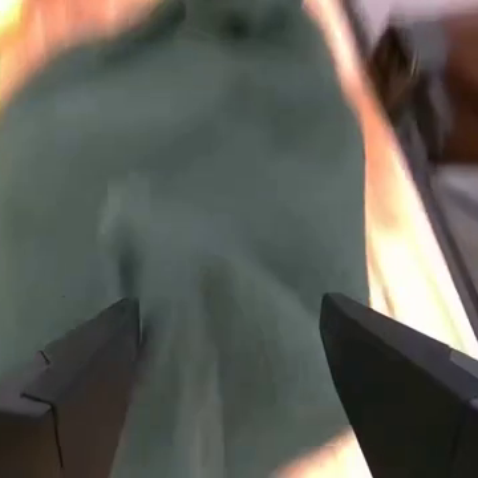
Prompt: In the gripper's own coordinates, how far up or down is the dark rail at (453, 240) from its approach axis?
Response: Shift 0.046m down.

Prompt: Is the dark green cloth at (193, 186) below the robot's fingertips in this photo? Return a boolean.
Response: False.

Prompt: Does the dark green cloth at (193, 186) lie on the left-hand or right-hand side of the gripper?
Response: Confirmed: left.

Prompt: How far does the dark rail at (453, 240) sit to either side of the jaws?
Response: 0.170m right, approximately.

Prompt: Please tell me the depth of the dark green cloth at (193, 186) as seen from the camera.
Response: Its depth is about 0.292m.

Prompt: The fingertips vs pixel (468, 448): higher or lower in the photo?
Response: In the photo, the fingertips appear higher than pixel (468, 448).

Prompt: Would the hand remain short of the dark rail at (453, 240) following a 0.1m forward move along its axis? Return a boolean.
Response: True

